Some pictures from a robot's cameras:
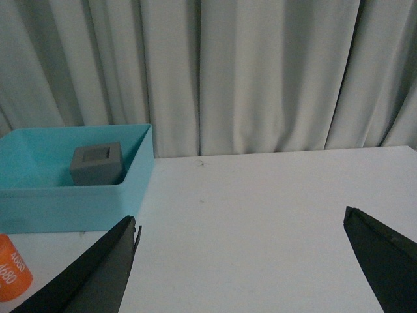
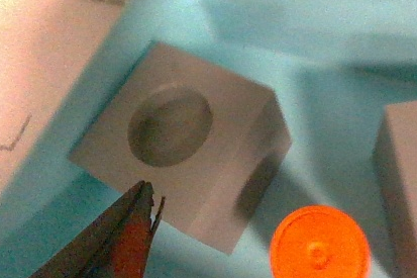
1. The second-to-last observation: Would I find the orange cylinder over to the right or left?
left
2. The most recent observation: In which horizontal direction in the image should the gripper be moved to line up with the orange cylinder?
right
